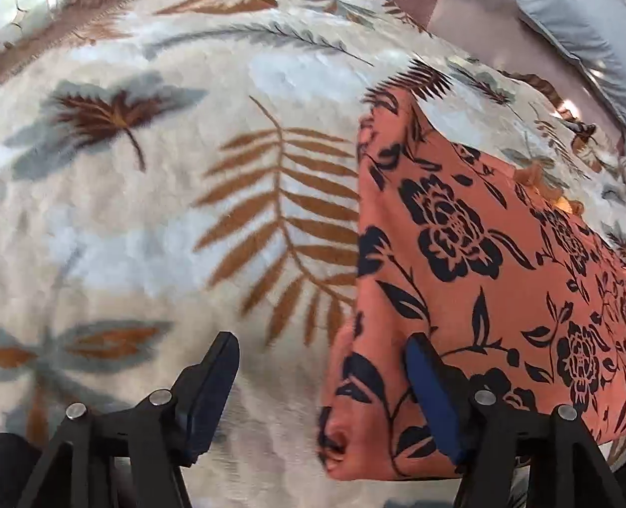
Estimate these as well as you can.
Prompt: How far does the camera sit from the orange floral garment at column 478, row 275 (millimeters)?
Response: 166 millimeters.

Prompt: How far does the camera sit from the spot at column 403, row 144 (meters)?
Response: 0.191 meters.

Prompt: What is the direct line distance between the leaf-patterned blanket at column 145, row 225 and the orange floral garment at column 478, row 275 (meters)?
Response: 0.192 meters.

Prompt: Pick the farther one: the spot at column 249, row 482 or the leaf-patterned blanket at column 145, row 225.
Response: The leaf-patterned blanket at column 145, row 225.

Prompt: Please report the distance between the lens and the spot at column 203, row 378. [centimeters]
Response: 8.1 centimeters.

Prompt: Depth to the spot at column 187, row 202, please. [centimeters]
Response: 15.7 centimeters.

